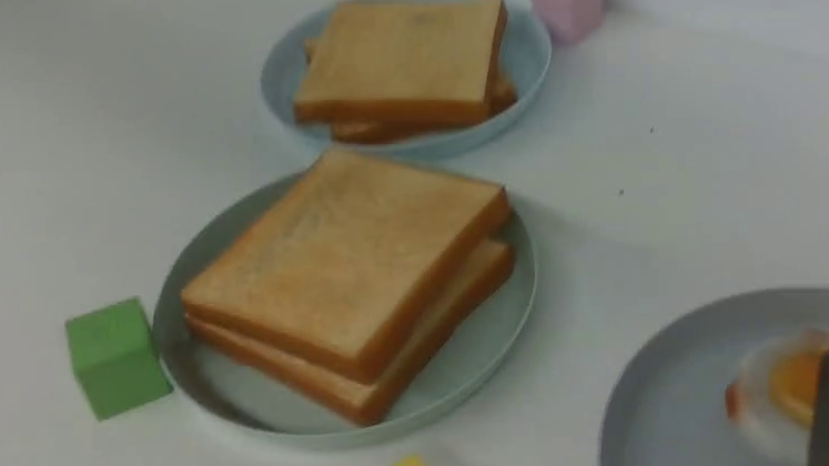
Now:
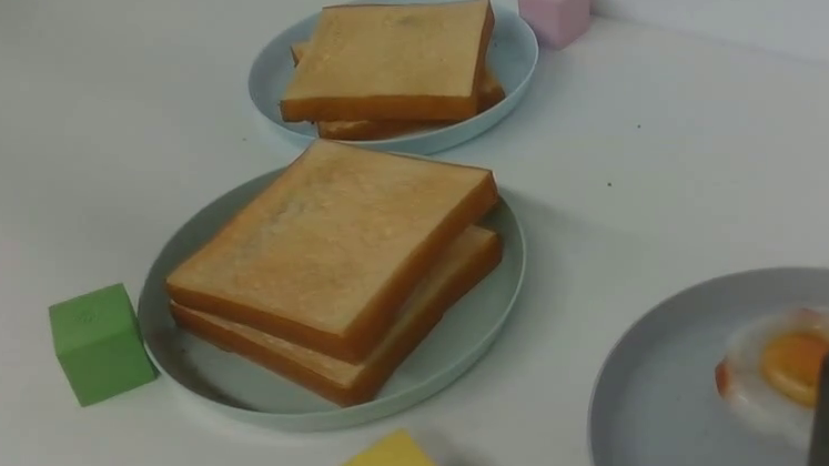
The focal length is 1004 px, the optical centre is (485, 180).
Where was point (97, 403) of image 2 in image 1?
[111, 417]
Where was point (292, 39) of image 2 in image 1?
[305, 35]
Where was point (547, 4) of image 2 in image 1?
[561, 0]
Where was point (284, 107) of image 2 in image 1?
[297, 108]
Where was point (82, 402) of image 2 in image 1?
[97, 416]
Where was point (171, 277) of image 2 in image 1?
[185, 291]
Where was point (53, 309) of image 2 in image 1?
[69, 323]
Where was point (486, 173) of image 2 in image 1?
[499, 189]
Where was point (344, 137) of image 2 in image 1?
[357, 140]
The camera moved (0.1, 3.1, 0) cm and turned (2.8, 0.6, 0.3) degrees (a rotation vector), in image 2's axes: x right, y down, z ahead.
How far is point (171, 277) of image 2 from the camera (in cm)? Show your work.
In image 1: (185, 291)
Lens distortion: small
With the camera's turn undone = (185, 291) rotated by (-2.8, -0.6, -0.3) degrees = (172, 343)
Shift in y = 343 − 277 = 66 px
Pixels from centre = 343 − 180 = 163 px
Depth = (focal length × move down − pixels from centre × move ahead) ÷ shift = (1004 × 3.1 − 163 × 0) ÷ 66 = (3112.4 − 0) ÷ 66 = 3112.4 ÷ 66 = 47.2 cm
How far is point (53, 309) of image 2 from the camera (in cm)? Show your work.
In image 1: (69, 323)
Lens distortion: small
With the camera's turn undone = (69, 323) rotated by (-2.8, -0.6, -0.3) degrees = (54, 376)
Shift in y = 376 − 309 = 67 px
Pixels from centre = 376 − 180 = 196 px
Depth = (focal length × move down − pixels from centre × move ahead) ÷ shift = (1004 × 3.1 − 196 × 0) ÷ 67 = (3112.4 − 0) ÷ 67 = 3112.4 ÷ 67 = 46.5 cm
